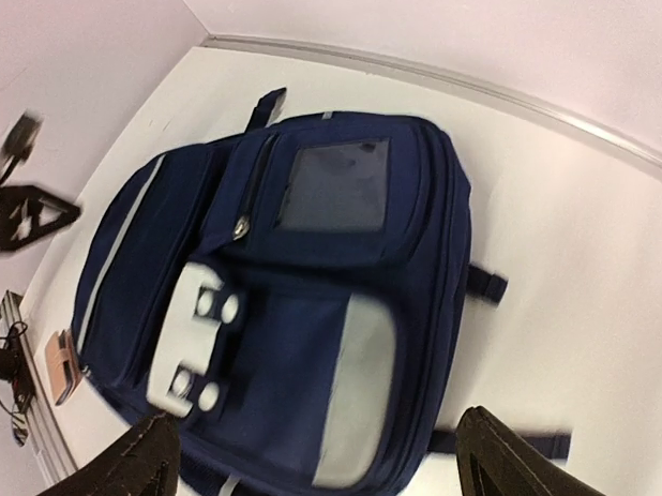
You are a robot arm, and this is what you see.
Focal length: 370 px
Where along the depth axis is the pouch seen at <61, 362>, counting from the camera? Tell me briefly. The depth is 0.443 m.
Please compute the straight-line distance between the spot at pixel <330, 342> and the student bag seen at <298, 310>. Tell me briefly. Roughly 0.031 m.
Range to the student bag seen at <298, 310>? Tell me briefly. Looks like 0.228 m.
What is the distance between the spot at pixel <30, 316> and the pouch seen at <61, 362>, measured point to point? Tell me briefly. Looks like 0.246 m.
